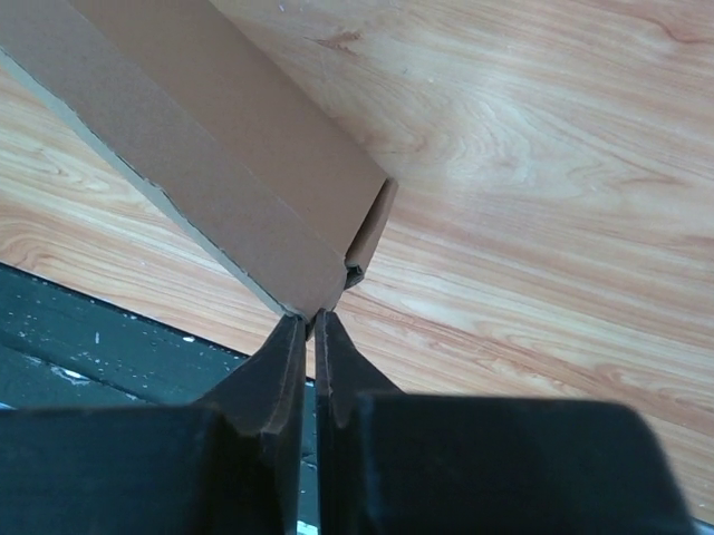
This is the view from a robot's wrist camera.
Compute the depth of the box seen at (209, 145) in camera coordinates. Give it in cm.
It's 14.7 centimetres away.
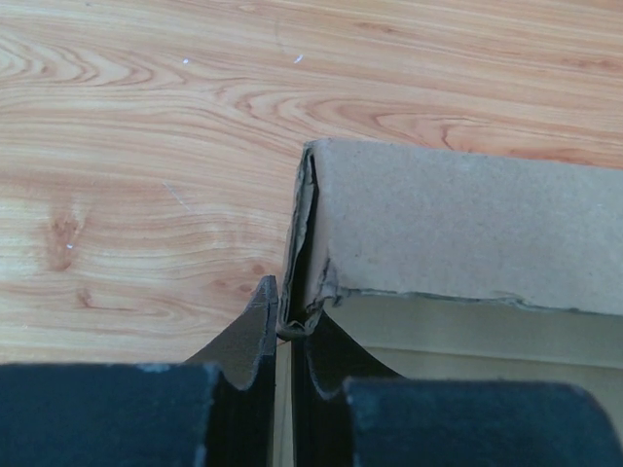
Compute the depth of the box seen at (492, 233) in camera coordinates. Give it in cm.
It's 8.5 centimetres away.
